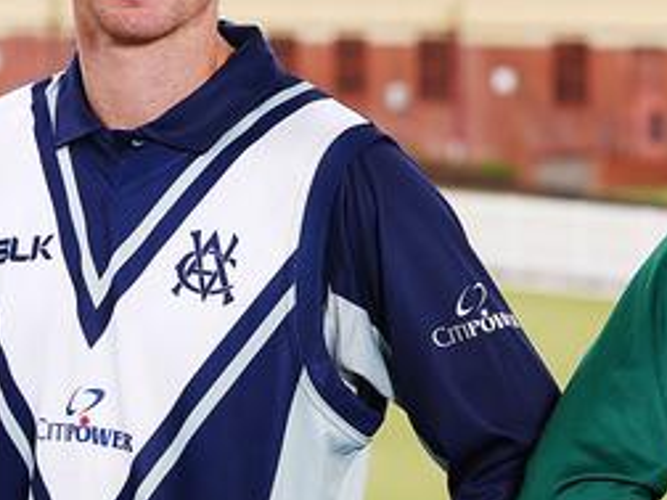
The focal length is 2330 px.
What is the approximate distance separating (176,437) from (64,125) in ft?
1.58

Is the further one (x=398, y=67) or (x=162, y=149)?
(x=398, y=67)

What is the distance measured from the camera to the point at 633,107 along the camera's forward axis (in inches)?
1340

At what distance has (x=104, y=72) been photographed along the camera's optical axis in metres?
3.20

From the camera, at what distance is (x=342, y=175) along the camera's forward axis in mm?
3068

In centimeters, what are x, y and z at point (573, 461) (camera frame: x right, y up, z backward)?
(31, -27, -298)

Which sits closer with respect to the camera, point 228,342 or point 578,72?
point 228,342

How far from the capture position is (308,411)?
10.1 ft

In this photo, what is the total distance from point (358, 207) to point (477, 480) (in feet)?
1.29

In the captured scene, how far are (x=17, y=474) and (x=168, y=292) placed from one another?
0.33m

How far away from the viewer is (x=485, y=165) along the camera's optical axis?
35.2 metres

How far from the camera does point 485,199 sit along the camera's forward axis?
23.6 m

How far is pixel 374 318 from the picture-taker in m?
3.06

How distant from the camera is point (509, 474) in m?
3.07

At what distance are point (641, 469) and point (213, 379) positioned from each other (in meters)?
0.57

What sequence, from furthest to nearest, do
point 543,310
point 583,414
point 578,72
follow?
point 578,72 → point 543,310 → point 583,414

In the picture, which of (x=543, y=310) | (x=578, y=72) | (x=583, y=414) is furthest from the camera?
(x=578, y=72)

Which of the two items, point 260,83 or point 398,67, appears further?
point 398,67

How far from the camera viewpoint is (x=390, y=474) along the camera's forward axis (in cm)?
1436

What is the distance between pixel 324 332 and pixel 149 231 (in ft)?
0.89

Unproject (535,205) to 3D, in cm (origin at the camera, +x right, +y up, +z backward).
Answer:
(198, 44, -2280)

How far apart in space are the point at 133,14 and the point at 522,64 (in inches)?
1260

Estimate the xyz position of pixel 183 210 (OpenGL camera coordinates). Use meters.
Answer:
(-0.20, 0.05, -3.13)
